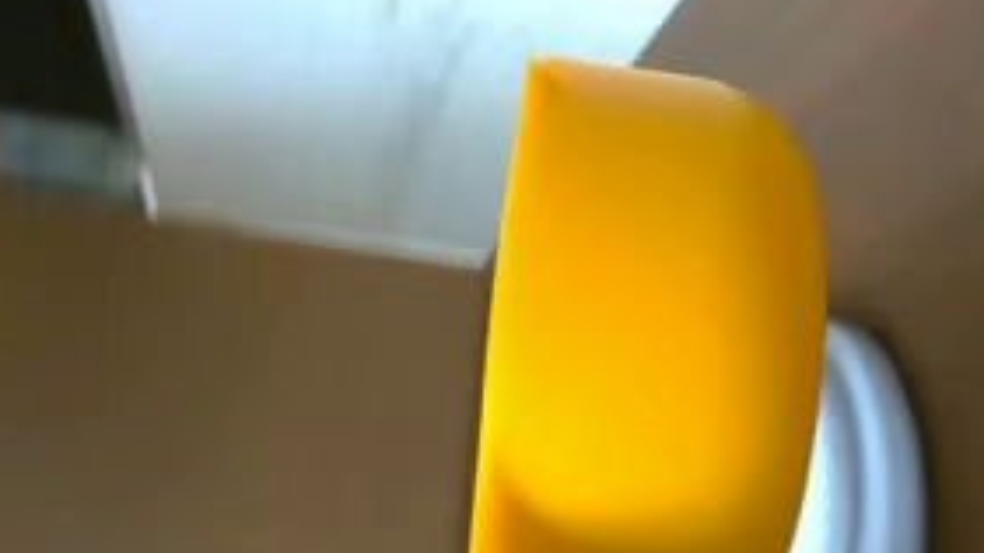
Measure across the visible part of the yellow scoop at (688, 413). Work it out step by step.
Actual size ≈ 2.8 cm
Opposite edges: (486, 396), (813, 424)
Size in pixels = sqrt((813 - 486)^2 + (424 - 396)^2) = 328 px
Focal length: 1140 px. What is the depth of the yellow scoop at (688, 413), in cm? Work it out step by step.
Distance from the camera = focal length * actual size / size in pixels = 1140 * 2.8 / 328 = 9.7 cm
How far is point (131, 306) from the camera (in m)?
1.176
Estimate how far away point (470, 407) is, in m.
1.217
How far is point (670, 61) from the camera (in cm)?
70.1
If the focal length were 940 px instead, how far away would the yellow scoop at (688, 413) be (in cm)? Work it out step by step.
Distance from the camera = focal length * actual size / size in pixels = 940 * 2.8 / 328 = 8.0 cm
